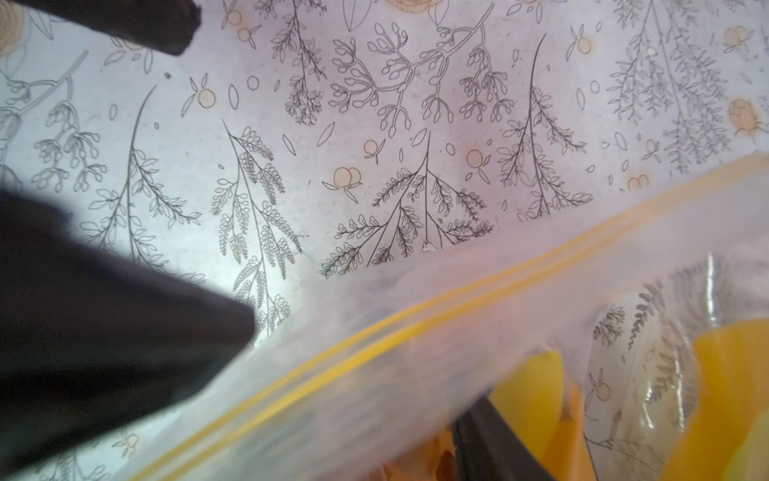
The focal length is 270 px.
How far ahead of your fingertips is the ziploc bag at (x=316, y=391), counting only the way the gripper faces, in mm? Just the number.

19

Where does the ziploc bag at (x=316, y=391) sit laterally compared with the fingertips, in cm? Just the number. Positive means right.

-3.0

